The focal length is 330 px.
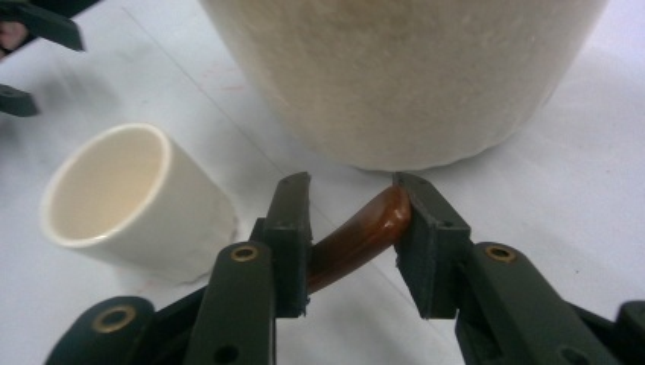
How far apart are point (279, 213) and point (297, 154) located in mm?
133

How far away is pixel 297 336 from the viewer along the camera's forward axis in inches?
6.13

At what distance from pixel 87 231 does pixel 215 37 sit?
0.739ft

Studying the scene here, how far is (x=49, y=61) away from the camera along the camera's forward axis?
0.364m

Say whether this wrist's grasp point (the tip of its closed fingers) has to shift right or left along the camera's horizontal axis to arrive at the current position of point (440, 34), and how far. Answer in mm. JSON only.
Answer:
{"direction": "right", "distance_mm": 25}

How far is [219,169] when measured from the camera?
0.736 ft

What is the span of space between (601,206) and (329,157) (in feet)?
0.420

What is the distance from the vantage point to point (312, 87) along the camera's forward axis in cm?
12.2

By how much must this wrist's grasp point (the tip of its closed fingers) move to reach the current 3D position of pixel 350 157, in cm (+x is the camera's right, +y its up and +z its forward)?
(0.5, 1.8, 4.8)

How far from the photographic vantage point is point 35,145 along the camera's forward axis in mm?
292

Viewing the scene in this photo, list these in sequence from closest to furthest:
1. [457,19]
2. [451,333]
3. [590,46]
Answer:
1. [457,19]
2. [451,333]
3. [590,46]

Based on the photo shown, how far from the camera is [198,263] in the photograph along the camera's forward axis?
0.169 meters

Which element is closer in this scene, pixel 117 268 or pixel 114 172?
pixel 114 172

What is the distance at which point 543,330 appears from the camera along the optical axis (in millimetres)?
50

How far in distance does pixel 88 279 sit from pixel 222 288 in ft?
0.648

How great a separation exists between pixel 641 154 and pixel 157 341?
0.210 meters

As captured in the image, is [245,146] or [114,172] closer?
[114,172]

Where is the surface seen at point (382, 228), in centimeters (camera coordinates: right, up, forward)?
(1.6, -1.2, 8.5)

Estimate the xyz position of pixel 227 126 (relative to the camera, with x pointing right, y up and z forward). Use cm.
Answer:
(-6.9, 4.0, 24.3)

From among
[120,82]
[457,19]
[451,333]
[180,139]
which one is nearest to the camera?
[457,19]

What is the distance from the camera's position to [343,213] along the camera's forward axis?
18.1cm

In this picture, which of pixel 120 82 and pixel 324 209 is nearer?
pixel 324 209

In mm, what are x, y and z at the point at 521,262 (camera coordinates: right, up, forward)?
(40, -16, 67)

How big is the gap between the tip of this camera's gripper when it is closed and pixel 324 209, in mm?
75

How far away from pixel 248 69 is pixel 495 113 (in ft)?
0.335

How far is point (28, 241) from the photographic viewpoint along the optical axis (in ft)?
0.770

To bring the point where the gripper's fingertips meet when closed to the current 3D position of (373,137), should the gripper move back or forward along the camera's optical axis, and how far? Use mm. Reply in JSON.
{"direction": "forward", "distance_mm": 26}
